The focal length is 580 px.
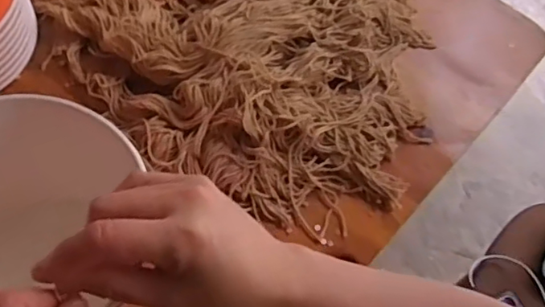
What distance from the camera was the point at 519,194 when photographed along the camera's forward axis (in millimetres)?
1299

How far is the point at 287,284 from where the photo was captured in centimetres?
31.9

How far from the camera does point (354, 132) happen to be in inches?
20.08

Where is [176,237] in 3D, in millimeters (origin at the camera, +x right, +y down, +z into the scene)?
(-47, 41, 275)

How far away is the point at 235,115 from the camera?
47.3 cm

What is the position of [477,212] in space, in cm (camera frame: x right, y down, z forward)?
(43.6, 12.9, 127.7)

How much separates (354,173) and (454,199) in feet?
2.806

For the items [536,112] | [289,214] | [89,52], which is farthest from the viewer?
[536,112]

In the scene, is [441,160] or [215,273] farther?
[441,160]

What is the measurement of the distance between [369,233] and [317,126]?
9.9 centimetres

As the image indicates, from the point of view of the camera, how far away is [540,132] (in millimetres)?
1371

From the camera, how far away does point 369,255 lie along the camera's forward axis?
483mm

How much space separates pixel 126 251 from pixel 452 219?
3.627 feet

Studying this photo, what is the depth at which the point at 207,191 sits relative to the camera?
303 mm

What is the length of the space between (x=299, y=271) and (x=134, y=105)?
0.238 meters

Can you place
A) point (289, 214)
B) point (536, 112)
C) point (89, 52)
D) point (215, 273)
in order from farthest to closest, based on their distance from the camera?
1. point (536, 112)
2. point (89, 52)
3. point (289, 214)
4. point (215, 273)

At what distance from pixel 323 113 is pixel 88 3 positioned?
0.246m

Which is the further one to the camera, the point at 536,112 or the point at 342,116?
the point at 536,112

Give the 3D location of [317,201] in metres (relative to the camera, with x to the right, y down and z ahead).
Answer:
(0.037, 0.041, 0.493)

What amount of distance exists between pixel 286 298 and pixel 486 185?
108.7 centimetres

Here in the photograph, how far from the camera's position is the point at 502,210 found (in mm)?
1279

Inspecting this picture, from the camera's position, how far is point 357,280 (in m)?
0.352

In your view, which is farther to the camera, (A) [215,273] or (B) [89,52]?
(B) [89,52]
